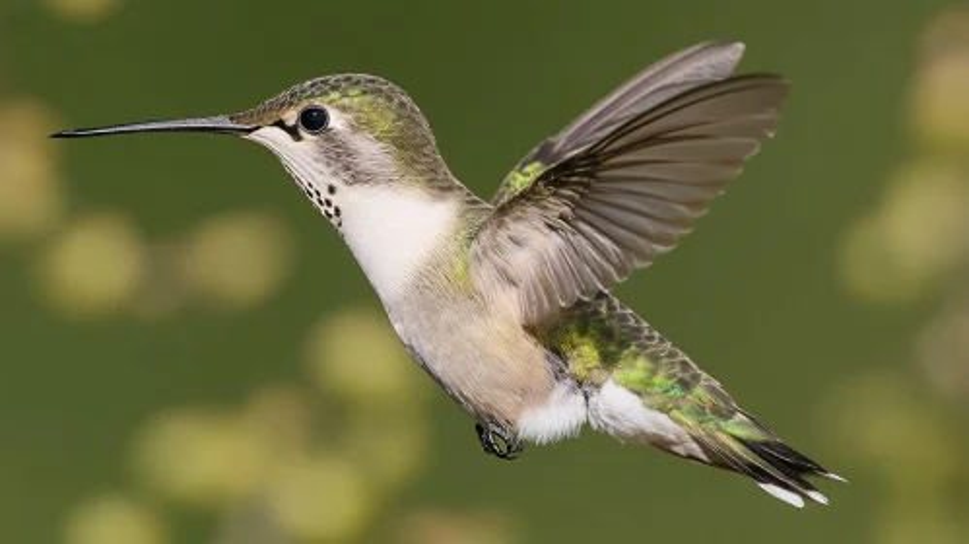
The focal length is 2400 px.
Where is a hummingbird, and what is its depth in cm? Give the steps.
Position in the image: (542, 251)
Endpoints: (53, 135), (839, 478)
Size in the image = √((839 − 53)² + (478 − 135)²) = 858 px
Real size ≈ 8.7 cm
Distance = focal length × real size ÷ size in the image = 2400 × 8.7 ÷ 858 = 24.3 cm
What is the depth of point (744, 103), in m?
0.22
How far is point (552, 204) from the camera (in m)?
0.24
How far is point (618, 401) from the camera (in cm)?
26.1
